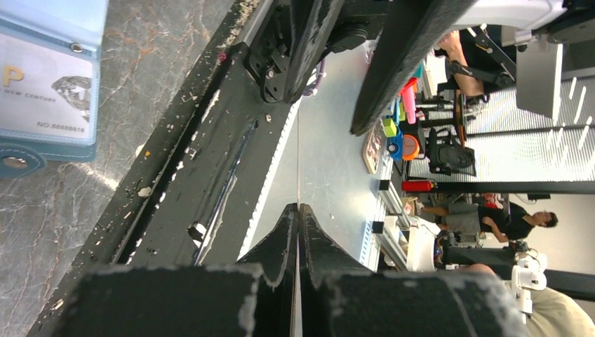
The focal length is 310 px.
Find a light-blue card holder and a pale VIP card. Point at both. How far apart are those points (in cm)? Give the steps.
Light-blue card holder: pixel (50, 28), depth ≈ 18.7 cm
Pale VIP card: pixel (46, 76), depth ≈ 18.8 cm
Offset across the image ≈ 3.0 cm
Depth offset = 18.8 − 18.7 = 0.1 cm
Total distance = √(offset across the image² + depth offset²) = √(3.0² + 0.1²) = 3.0 cm
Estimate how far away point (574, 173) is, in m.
3.584
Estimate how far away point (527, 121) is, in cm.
385.2
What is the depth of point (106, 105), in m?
0.227
